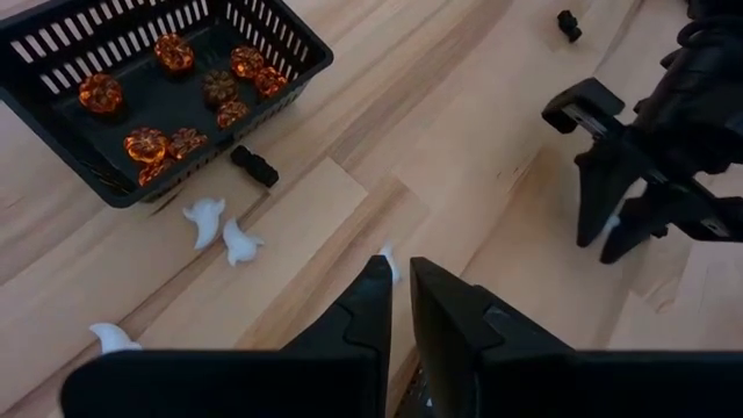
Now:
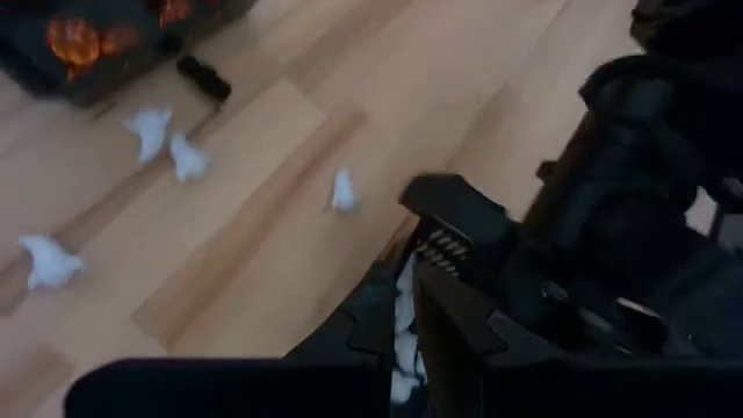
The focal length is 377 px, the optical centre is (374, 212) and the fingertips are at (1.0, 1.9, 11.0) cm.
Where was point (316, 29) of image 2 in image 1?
[360, 107]
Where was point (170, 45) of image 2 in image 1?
[225, 142]
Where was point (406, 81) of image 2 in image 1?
[445, 151]
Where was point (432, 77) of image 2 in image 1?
[470, 145]
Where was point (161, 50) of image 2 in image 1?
[217, 148]
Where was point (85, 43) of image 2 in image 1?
[154, 147]
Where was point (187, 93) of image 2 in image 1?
[239, 180]
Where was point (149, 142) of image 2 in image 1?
[204, 229]
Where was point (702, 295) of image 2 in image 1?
out of view
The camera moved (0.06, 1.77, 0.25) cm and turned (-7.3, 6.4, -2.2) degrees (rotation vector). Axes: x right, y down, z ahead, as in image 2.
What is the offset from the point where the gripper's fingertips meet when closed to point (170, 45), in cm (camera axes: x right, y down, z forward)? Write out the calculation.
Match in image 1: (225, 142)
Lens distortion: small
With the camera's turn undone = (225, 142) rotated by (7.3, -6.4, 2.2) degrees = (172, 78)
Disparity in y = 78 - 45 = 33 px
Pixels from centre = 78 - 212 = -134 px
Depth = (focal length * move down - pixels from centre * move ahead) / disparity = (377 * 1.77 - (-134) * 0.25) / 33 = (667.29 - (-33.5)) / 33 = 700.79 / 33 = 21.2 cm
Right of the camera ~ -11.6 cm
Down from the camera ~ -9.5 cm
From the fingertips = (right, down, depth) - fingertips = (-11.6, -9.5, 21.2) - (1.0, 1.9, 11.0) = (-12.6, -11.4, 10.2) cm
Would closing now pinch that exact spot? no
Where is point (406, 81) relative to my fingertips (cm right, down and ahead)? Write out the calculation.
Match in image 1: (445, 151)
Lens distortion: small
With the camera's turn undone = (445, 151) rotated by (7.3, -6.4, 2.2) degrees = (407, 104)
Disparity in y = 104 - 81 = 23 px
Pixels from centre = 104 - 212 = -108 px
Depth = (focal length * move down - pixels from centre * move ahead) / disparity = (377 * 1.77 - (-108) * 0.25) / 23 = (667.29 - (-27)) / 23 = 694.29 / 23 = 30.2 cm
Right of the camera = (x - centre x) * depth / focal length = (406 - 374) * 30.2 / 377 = 2.6 cm
Down from the camera = (y - centre y) * depth / focal length = (81 - 212) * 30.2 / 377 = -10.5 cm
From the fingertips = (right, down, depth) - fingertips = (2.6, -10.5, 30.2) - (1.0, 1.9, 11.0) = (1.6, -12.4, 19.2) cm
Would closing now pinch that exact spot? no
